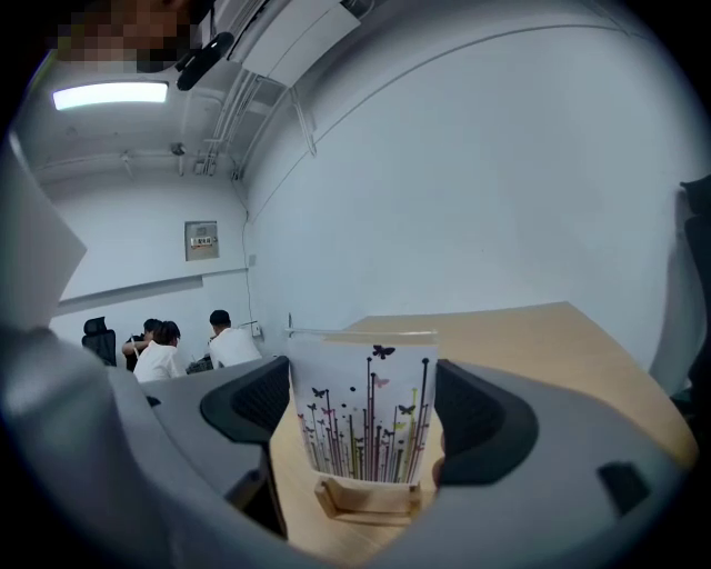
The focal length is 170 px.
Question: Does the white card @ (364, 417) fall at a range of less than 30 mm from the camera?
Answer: Nope.

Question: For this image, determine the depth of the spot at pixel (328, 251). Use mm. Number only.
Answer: 1135

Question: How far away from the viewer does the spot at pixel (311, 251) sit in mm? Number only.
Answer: 1253

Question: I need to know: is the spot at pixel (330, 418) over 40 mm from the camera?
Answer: Yep.

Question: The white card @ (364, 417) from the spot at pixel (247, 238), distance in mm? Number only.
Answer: 2695

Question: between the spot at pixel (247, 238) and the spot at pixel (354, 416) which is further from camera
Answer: spot at pixel (247, 238)

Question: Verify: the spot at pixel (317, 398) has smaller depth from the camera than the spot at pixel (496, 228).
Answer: Yep.

